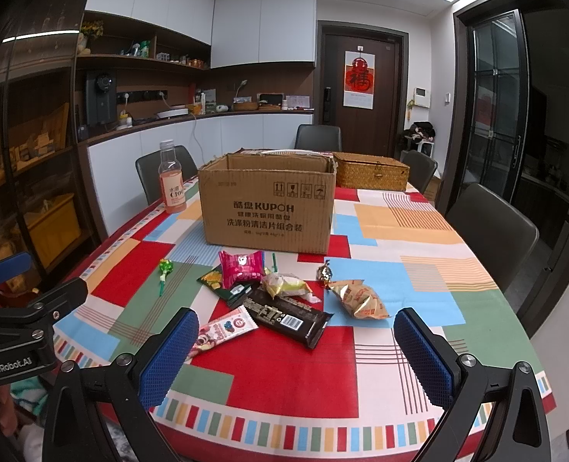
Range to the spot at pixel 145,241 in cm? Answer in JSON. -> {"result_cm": 46.1}
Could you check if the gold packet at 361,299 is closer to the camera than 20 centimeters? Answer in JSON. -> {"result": false}
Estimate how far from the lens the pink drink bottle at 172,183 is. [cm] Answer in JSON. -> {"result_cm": 55.5}
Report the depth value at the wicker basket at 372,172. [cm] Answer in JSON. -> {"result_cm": 72.5}
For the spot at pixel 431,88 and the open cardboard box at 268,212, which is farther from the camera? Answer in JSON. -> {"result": "spot at pixel 431,88"}
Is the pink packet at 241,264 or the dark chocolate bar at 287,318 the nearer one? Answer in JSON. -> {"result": "dark chocolate bar"}
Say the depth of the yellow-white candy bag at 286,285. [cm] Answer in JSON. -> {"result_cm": 29.7}
